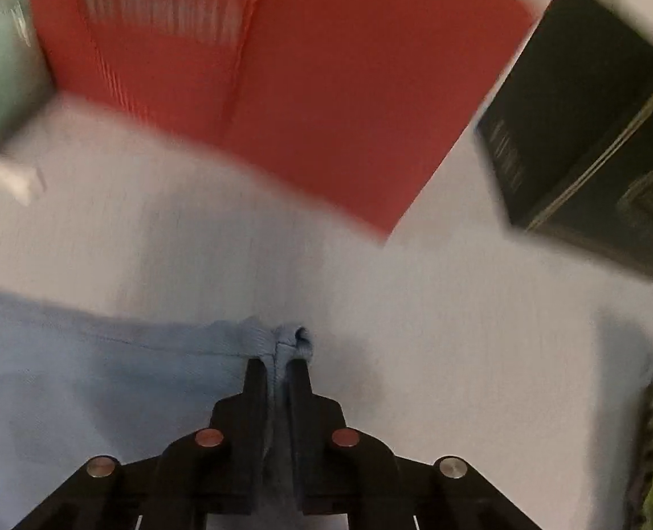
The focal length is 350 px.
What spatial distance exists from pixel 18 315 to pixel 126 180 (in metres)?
0.091

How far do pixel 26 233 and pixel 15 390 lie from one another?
0.273 feet

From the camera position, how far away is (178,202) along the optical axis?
0.161 m

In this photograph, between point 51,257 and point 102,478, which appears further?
point 51,257

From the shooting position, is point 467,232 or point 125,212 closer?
point 125,212

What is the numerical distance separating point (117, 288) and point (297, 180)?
101mm

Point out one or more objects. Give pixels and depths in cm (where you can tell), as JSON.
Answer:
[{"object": "table", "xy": [448, 319], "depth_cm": 17.1}, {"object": "dark box", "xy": [591, 131]}, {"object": "folded red garment", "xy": [277, 63]}]

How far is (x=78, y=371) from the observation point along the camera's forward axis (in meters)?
0.115

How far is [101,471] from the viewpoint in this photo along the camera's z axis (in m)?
0.060

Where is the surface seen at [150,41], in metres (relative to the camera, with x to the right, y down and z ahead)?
(-0.073, -0.102, 0.118)

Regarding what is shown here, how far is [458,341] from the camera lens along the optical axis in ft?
0.547

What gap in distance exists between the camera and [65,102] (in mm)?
171

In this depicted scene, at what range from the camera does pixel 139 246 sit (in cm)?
14.6

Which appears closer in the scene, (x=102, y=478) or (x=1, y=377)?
(x=102, y=478)

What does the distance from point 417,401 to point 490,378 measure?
4.7 centimetres

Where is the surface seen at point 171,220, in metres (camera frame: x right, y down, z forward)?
(-0.074, -0.022, 0.156)

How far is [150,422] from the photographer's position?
0.115 m

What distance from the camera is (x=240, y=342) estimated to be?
0.137m
